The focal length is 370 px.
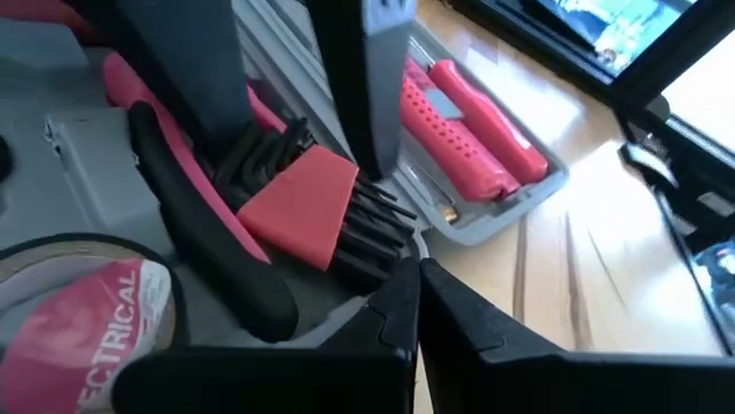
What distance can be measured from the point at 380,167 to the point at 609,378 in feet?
0.307

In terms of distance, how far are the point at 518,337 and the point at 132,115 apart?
0.115m

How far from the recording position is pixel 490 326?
0.213ft

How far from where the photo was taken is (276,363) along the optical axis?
0.035 meters

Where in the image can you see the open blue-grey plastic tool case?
[79, 150]

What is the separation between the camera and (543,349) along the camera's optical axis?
57 mm

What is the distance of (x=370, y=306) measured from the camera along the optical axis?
0.241 ft

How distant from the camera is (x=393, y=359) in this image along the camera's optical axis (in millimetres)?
35

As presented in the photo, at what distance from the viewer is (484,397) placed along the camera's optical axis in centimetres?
5.3

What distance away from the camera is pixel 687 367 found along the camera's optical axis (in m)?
0.033

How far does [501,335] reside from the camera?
0.062m

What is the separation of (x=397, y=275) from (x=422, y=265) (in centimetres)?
1.1

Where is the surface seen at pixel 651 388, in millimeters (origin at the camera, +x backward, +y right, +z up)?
(-34, 26, -17)

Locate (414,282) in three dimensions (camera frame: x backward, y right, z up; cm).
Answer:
(-8.6, 1.0, -1.7)
